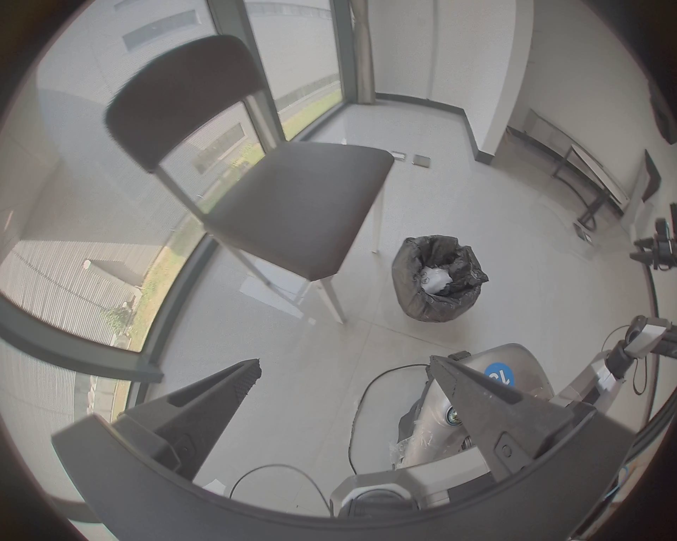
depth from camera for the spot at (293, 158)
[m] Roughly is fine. About 0.43 m.
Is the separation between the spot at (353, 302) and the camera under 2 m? Yep.
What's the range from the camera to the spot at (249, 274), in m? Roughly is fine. About 0.82 m.
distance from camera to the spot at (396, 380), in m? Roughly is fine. About 0.56 m.
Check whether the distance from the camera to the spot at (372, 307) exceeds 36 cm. Yep.
